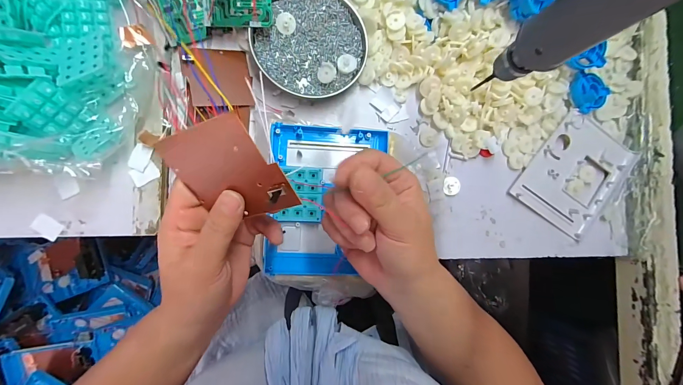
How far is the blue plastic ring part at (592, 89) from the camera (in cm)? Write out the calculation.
Endpoints: (574, 76), (603, 105)
Physical span ~ 5.5 cm
Span in pixels = sqrt((603 - 574)**2 + (105 - 76)**2) = 41 px
Focal length ~ 300 px
Distance = focal length * physical span / span in pixels = 300 * 5.5 / 41 = 40.2 cm
